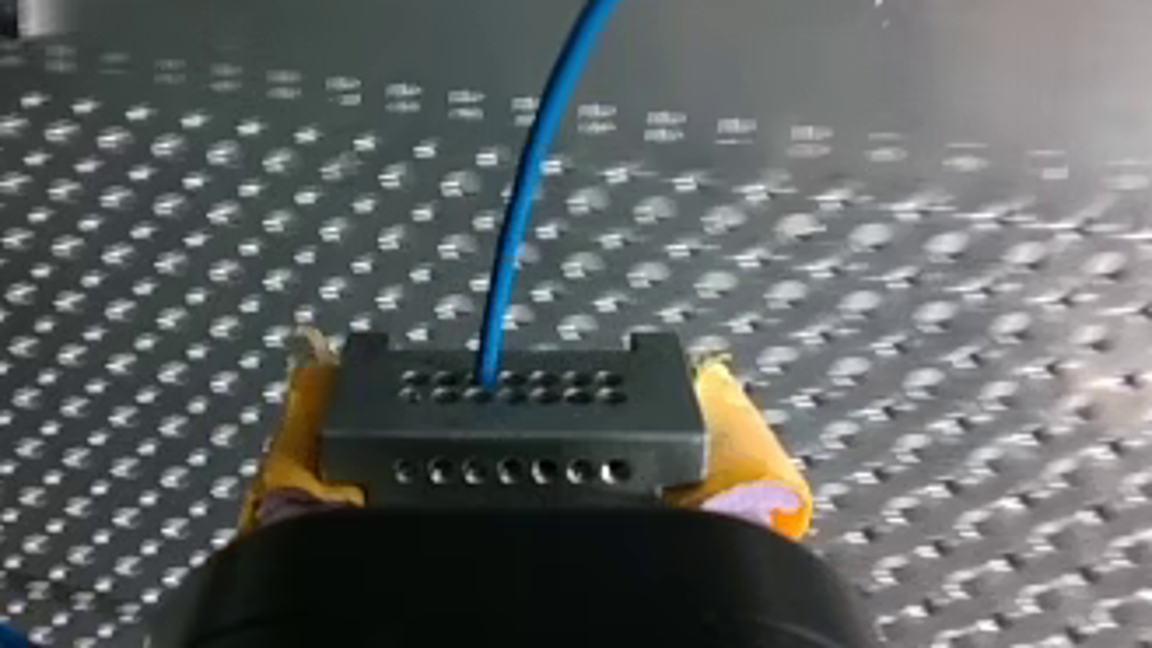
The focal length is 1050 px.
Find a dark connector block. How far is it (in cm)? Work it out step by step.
Pixel: (579, 436)
Opposite edges: (327, 420), (702, 420)
Span in pixels = 702 − 327 = 375 px
Physical span ≈ 4.0 cm
Depth = focal length × physical span ÷ span in pixels = 1050 × 4.0 ÷ 375 = 11.2 cm
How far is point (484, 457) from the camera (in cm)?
10.9
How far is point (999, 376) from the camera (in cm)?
29.5
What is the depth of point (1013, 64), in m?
0.28
